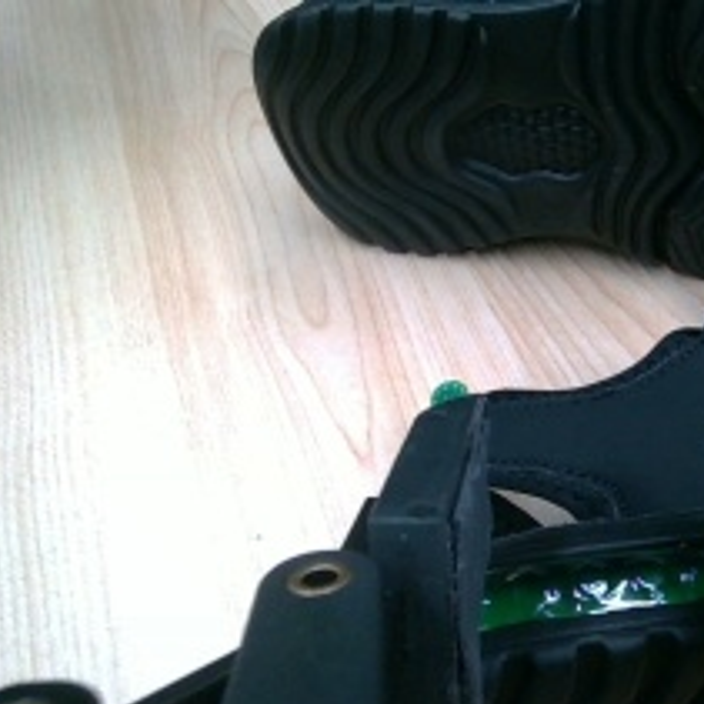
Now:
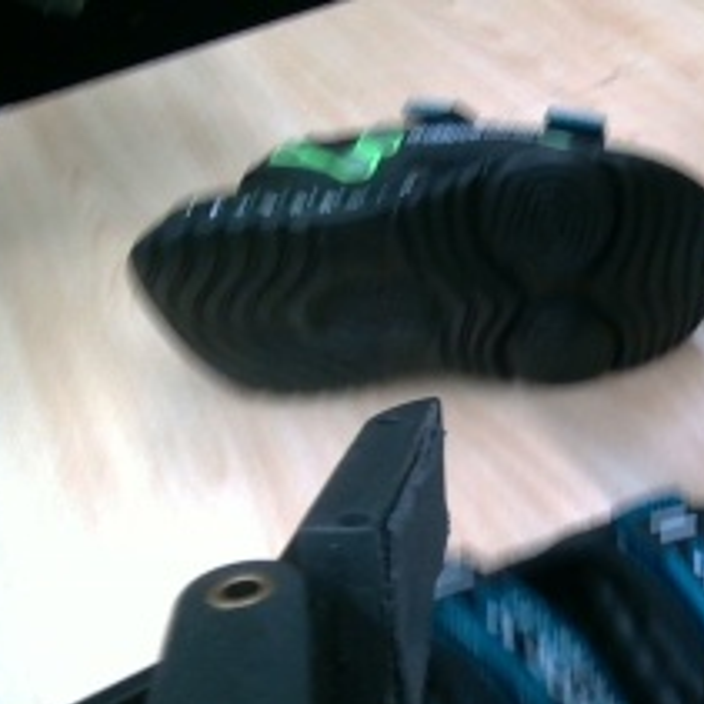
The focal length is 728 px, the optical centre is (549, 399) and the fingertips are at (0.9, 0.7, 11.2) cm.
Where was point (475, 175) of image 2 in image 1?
out of view
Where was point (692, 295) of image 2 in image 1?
out of view
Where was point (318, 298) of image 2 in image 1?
[463, 118]
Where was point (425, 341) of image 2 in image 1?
[576, 194]
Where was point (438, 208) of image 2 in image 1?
[630, 8]
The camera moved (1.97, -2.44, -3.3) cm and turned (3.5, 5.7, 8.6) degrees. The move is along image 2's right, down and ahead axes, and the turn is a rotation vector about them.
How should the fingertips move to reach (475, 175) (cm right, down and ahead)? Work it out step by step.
Same point in image 1: out of view, so can't triangulate
Depth ≈ 19.4 cm
Right of the camera = (x - centre x) * depth / focal length = (475 - 549) * 19.4 / 728 = -2.0 cm
Down from the camera = (y - centre y) * depth / focal length = (175 - 399) * 19.4 / 728 = -6.0 cm
From the fingertips = (right, down, depth) - fingertips = (-2.0, -6.0, 19.4) - (0.9, 0.7, 11.2) = (-2.9, -6.7, 8.2) cm
Would closing now pinch that exact spot? no
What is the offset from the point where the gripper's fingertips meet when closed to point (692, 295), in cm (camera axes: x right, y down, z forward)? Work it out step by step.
Same point in image 1: out of view, so can't triangulate
Depth ≈ 23.9 cm
Right of the camera = (x - centre x) * depth / focal length = (692 - 549) * 23.9 / 728 = 4.7 cm
Down from the camera = (y - centre y) * depth / focal length = (295 - 399) * 23.9 / 728 = -3.4 cm
From the fingertips = (right, down, depth) - fingertips = (4.7, -3.4, 23.9) - (0.9, 0.7, 11.2) = (3.8, -4.1, 12.7) cm
Would closing now pinch that exact spot? no
